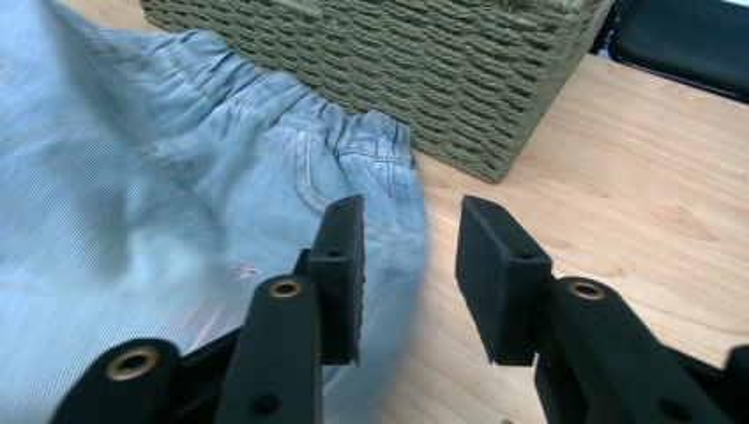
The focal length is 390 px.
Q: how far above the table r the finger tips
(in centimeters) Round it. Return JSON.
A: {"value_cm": 10}
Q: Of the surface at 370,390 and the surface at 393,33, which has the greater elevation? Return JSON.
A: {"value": "surface at 393,33"}
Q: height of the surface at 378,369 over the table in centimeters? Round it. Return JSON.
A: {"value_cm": 0}
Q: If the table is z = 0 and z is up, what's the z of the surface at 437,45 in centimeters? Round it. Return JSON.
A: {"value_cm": 8}
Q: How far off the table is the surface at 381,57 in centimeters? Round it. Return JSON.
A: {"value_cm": 6}
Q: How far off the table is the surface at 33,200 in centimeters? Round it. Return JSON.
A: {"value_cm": 3}
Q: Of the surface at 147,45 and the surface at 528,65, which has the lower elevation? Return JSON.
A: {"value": "surface at 147,45"}
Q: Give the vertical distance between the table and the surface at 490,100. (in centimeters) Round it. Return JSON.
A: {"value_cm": 6}
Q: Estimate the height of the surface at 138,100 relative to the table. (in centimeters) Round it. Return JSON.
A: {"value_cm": 2}
